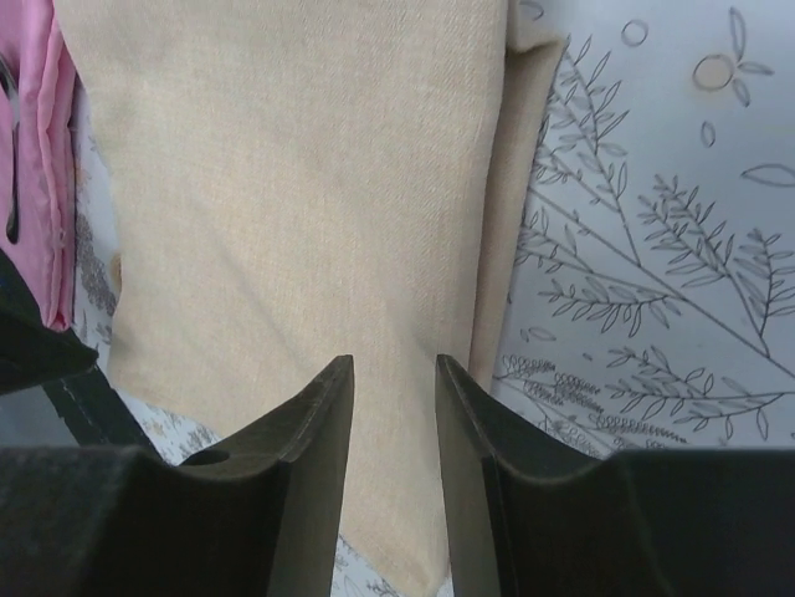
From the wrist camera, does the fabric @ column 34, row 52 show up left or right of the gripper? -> That's left.
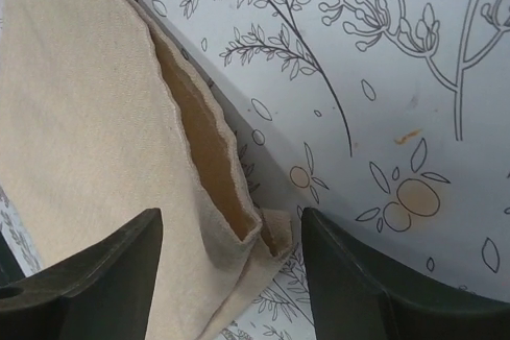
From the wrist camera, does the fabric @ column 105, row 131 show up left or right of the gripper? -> That's left.
